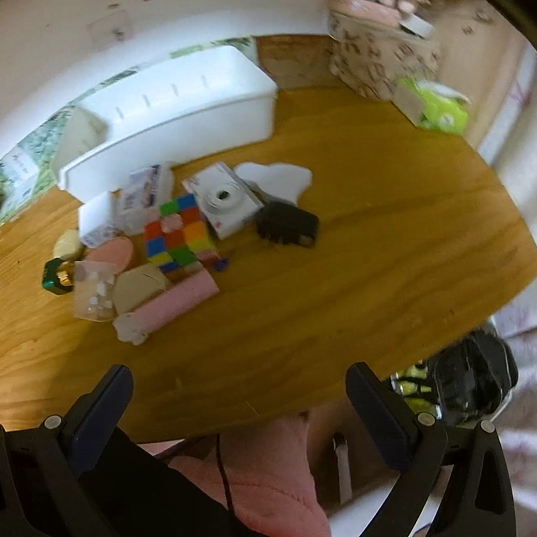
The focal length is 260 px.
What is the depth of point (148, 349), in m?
0.239
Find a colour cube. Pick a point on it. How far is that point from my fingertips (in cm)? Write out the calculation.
Where the fingertips would meet: pixel (242, 361), depth ≈ 12.9 cm
Colour cube: pixel (179, 243), depth ≈ 20.7 cm
Forward = object depth - fingertip depth = 20.7 - 12.9 = 7.8 cm
Right of the fingertips ≈ -5.2 cm
Down from the fingertips ≈ -7.7 cm
Distance = sqrt(forward^2 + right^2 + down^2) = sqrt(7.8^2 + (-5.2)^2 + (-7.7)^2) = 12.1 cm
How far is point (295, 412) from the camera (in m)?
0.204
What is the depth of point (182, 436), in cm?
20.8
